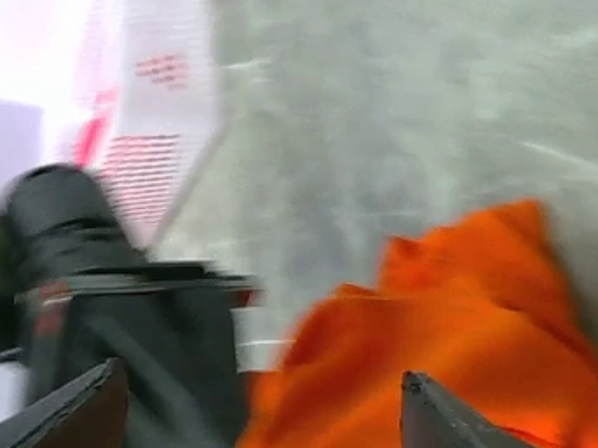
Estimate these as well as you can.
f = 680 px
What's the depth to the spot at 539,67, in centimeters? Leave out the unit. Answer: 28.5
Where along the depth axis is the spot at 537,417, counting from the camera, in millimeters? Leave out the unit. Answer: 203
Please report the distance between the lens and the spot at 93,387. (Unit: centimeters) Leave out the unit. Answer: 12.4
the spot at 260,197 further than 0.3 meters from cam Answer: yes
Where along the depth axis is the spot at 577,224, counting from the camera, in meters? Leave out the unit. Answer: 0.256
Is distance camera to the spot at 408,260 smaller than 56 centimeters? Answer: yes
